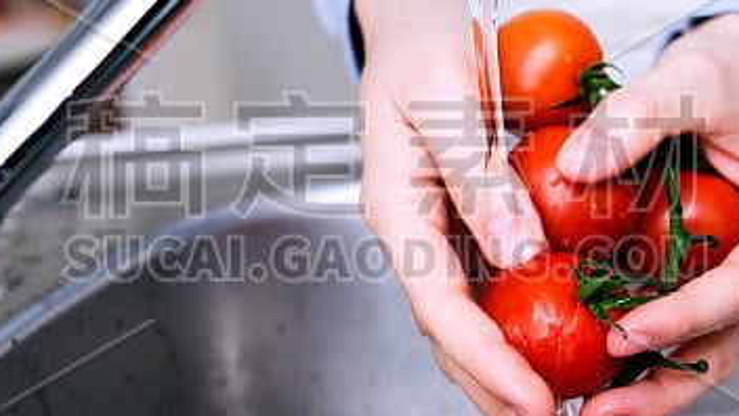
> Which has the larger depth value, the curved faucet spout or the point at <148, 261>?
The point at <148, 261>
> Which has the larger depth value, the point at <221, 314> or the red tomato at pixel <551, 324>?
The point at <221, 314>
> Which has the larger depth value, the point at <305, 246> or the point at <624, 127>?
The point at <305, 246>
